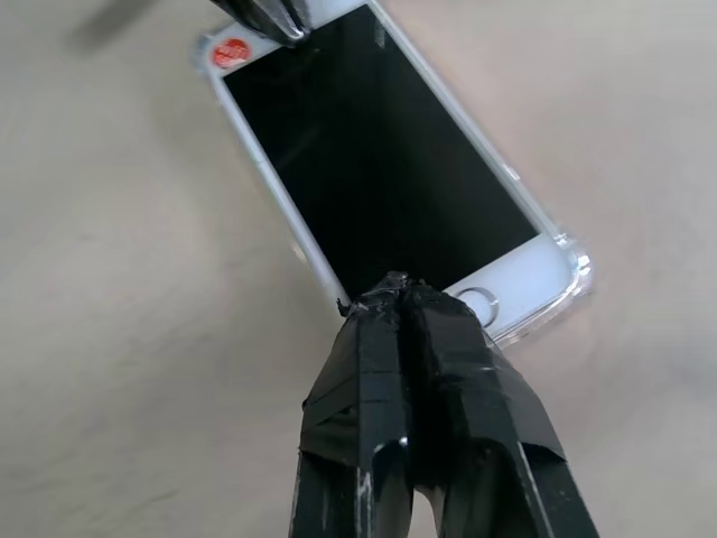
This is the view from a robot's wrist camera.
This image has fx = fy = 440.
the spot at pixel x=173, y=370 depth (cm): 11.4
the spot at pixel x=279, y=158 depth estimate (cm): 11.7
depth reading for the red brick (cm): not in this picture
